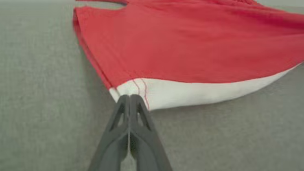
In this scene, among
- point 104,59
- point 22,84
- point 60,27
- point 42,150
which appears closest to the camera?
point 42,150

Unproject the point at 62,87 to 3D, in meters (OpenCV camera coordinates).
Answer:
(-0.067, 0.001, 0.142)

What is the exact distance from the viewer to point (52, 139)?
118mm

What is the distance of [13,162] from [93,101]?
6.1 cm

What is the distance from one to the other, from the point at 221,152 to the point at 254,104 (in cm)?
6.6

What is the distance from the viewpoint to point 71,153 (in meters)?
0.116

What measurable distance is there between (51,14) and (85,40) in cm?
6.1

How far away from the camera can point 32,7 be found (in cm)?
19.7

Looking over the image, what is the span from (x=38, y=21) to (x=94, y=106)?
0.115 meters

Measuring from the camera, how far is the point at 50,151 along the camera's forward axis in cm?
11.3

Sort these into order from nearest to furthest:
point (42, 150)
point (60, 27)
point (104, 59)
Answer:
point (42, 150), point (104, 59), point (60, 27)

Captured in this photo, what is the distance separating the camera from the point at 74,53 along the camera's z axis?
0.167 metres

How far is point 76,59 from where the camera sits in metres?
0.162

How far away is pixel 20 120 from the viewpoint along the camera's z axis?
118 mm

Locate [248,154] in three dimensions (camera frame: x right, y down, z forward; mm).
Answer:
(69, 50, 156)

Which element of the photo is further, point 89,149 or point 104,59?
point 104,59

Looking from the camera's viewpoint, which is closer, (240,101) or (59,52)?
(59,52)

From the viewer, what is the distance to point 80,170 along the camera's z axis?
0.112 m

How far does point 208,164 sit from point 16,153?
120 millimetres

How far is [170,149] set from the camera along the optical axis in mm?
138

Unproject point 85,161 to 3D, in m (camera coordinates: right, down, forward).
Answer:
(-0.040, 0.045, 0.116)

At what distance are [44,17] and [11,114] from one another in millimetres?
114

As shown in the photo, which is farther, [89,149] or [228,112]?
[228,112]
